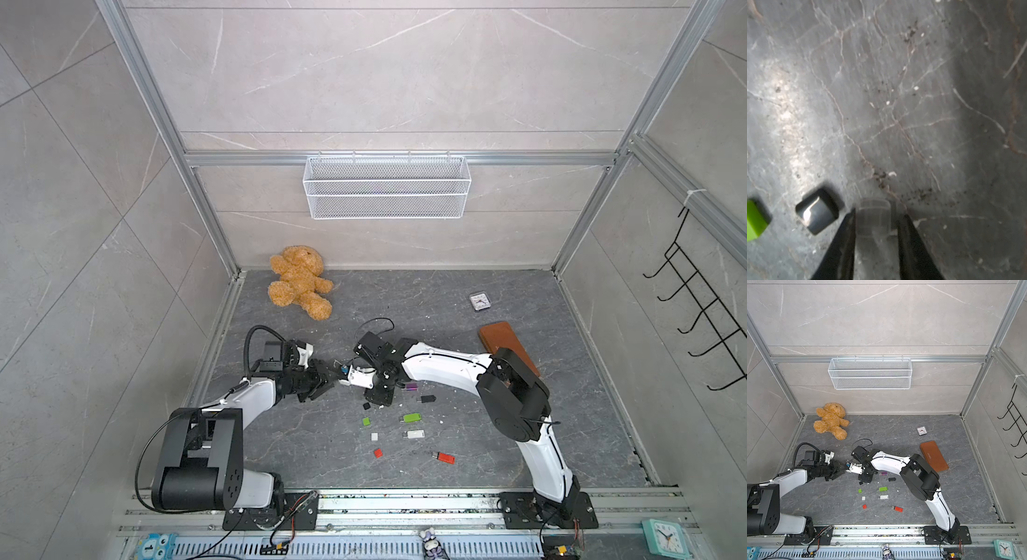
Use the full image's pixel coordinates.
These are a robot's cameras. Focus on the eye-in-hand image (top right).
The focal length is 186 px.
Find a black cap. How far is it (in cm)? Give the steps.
Location: (818, 213)
Edge pixels: (806, 197), (828, 225)
Apparent size = sqrt((828 - 806)**2 + (225 - 197)**2) = 36 px
Real size ~ 1.7 cm
Distance = focal length * real size / apparent size = 186 * 1.7 / 36 = 8.8 cm
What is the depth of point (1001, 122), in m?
0.089
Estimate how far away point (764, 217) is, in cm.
9.7
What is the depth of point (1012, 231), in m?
0.097
